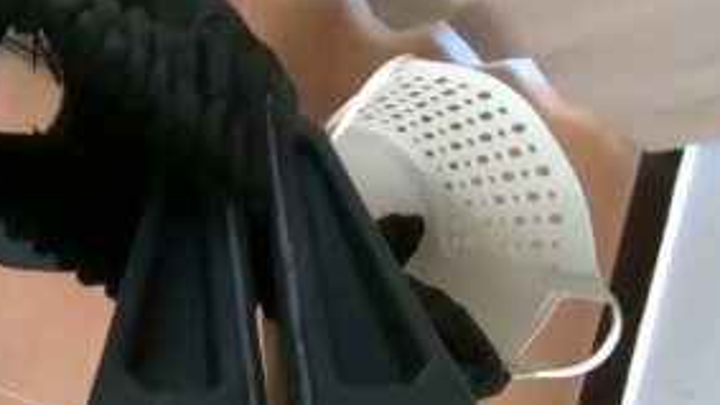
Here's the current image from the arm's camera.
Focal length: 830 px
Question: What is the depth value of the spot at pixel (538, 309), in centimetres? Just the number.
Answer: 123

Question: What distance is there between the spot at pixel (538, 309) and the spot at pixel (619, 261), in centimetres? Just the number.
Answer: 48

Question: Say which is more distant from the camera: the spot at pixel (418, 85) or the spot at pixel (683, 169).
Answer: spot at pixel (683, 169)

